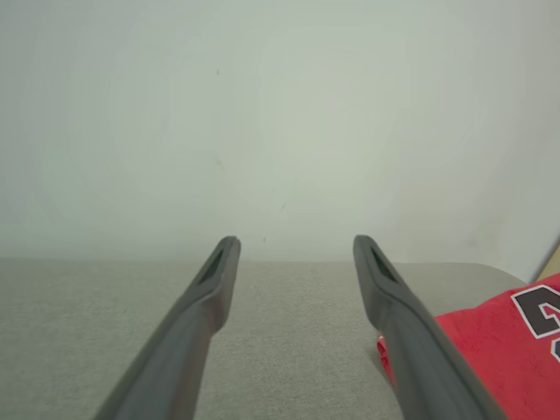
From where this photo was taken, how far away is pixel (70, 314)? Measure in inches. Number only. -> 10.0
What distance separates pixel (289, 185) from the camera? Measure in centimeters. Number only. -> 66.1
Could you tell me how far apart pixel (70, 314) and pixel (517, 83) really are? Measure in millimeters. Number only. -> 1068
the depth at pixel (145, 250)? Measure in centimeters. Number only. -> 61.6
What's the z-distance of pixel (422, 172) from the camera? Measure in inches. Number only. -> 30.4
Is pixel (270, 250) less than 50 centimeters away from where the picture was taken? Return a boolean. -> false
